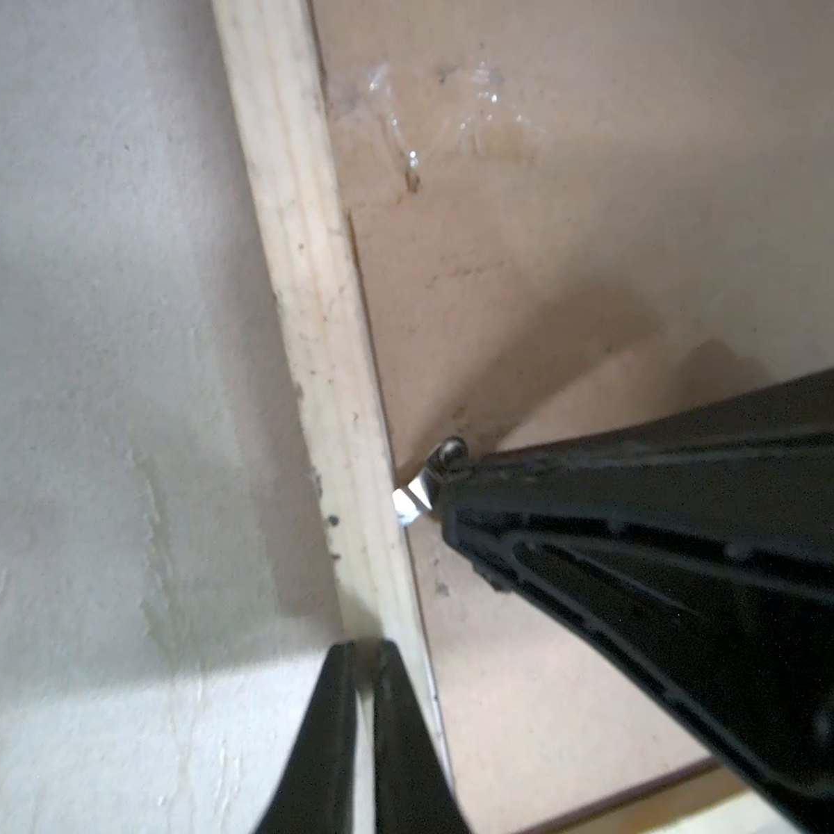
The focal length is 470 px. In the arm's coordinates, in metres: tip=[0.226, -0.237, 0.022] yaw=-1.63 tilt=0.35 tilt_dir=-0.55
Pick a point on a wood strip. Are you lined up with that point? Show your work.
Wood strip: pixel (267, 36)
Spot straight below the gripper: (353, 633)
Offset right in the picture ≈ -0.015 m
Offset up in the picture ≈ 0.109 m
Picture right, in the arm's axes = (cos(yaw), sin(yaw)) = (cos(-1.63), sin(-1.63)) = (-0.059, -0.998)
Picture up, in the arm's axes = (-sin(yaw), cos(yaw)) = (0.998, -0.059)
Move = offset right × picture right + offset up × picture up = -0.015 × (-0.059, -0.998) + 0.109 × (0.998, -0.059) = (0.110, 0.009) m
Goal = tip + move = (0.226, -0.237) + (0.110, 0.009) = (0.336, -0.228) m
Length of the move = √(0.110² + 0.009²) = 0.110 m
Lined up (within 0.02 m)? 0.110 ≥ 0.02, so no
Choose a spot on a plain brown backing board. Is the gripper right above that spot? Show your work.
Plain brown backing board: pixel (642, 235)
Spot straight below the gripper: (353, 633)
Offset right in the picture ≈ 0.062 m
Offset up in the picture ≈ 0.082 m
Picture right, in the arm's axes = (cos(yaw), sin(yaw)) = (cos(-1.63), sin(-1.63)) = (-0.059, -0.998)
Picture up, in the arm's axes = (-sin(yaw), cos(yaw)) = (0.998, -0.059)
Move = offset right × picture right + offset up × picture up = 0.062 × (-0.059, -0.998) + 0.082 × (0.998, -0.059) = (0.078, -0.067) m
Goal = tip + move = (0.226, -0.237) + (0.078, -0.067) = (0.304, -0.304) m
Length of the move = √(0.078² + (-0.067)²) = 0.103 m
Lined up (within 0.02 m)? 0.103 ≥ 0.02, so no
